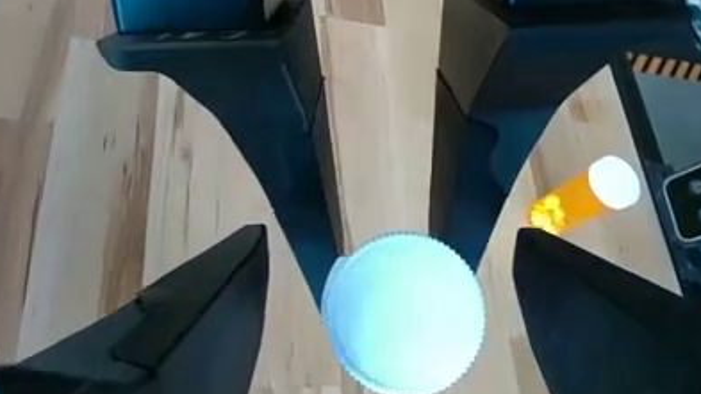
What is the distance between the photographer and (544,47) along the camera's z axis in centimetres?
10.0

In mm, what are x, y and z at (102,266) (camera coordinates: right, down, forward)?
(-108, 30, 252)

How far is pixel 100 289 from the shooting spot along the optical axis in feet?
0.817

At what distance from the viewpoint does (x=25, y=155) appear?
256 millimetres

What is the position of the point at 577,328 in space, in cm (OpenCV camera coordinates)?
(3.3, 1.9, 8.5)

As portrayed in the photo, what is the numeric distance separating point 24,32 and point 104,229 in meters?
0.108

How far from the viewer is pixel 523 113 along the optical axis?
0.368 ft

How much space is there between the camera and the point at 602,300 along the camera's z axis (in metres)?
0.079

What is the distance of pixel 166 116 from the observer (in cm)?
28.8

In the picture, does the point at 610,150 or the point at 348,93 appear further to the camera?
the point at 610,150

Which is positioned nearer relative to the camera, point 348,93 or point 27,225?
point 27,225

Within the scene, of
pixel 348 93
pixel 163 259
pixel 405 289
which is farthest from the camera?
pixel 348 93

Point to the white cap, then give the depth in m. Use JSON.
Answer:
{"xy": [402, 311], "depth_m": 0.096}

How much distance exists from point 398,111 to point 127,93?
0.496 feet

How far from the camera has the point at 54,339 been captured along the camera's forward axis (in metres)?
0.237

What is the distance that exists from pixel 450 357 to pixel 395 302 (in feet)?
0.041

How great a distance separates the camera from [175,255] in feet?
0.871

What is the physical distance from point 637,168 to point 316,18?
242mm
